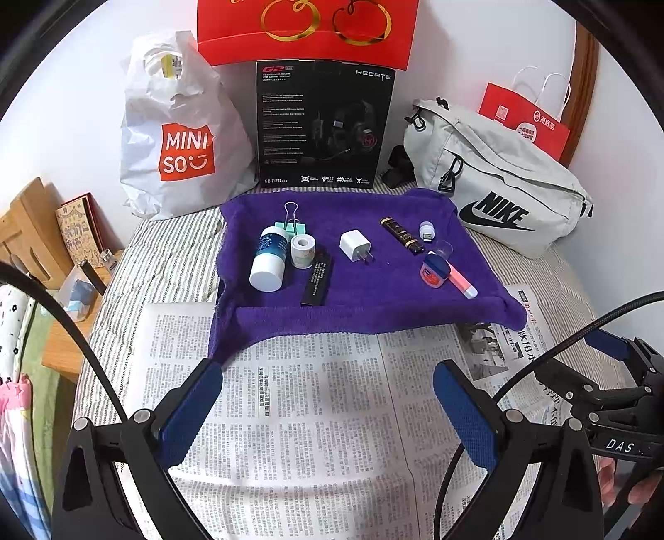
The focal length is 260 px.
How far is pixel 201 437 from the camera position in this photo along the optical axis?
0.18 metres

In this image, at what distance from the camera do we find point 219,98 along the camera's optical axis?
238 millimetres

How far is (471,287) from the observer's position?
293 millimetres

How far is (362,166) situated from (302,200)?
0.467 feet

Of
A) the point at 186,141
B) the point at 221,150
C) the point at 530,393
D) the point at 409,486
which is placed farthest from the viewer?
the point at 221,150

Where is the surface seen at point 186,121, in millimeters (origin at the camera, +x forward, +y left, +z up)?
(226, 173, 204)

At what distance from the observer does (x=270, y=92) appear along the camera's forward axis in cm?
28.9

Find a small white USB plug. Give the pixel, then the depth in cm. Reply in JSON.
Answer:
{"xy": [425, 230], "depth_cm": 34.9}

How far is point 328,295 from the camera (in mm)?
285

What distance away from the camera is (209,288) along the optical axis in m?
0.29

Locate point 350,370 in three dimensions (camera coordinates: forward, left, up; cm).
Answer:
(23.7, -2.2, -7.9)

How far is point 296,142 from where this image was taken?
365 millimetres

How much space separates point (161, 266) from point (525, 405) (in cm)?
49.9

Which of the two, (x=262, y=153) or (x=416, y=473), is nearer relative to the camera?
(x=416, y=473)

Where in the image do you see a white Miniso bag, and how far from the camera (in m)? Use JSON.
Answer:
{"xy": [178, 137], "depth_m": 0.256}

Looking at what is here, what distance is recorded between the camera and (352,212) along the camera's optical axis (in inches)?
14.75

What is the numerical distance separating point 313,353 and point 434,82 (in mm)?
535

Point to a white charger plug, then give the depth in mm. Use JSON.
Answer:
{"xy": [354, 246], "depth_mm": 303}

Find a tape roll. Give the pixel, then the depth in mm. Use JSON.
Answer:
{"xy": [301, 250], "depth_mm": 286}

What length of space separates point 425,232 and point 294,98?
0.28 metres

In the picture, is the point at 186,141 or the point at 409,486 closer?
the point at 409,486

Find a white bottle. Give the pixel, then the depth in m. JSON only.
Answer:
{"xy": [269, 261], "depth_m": 0.265}

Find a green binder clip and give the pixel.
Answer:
(293, 222)
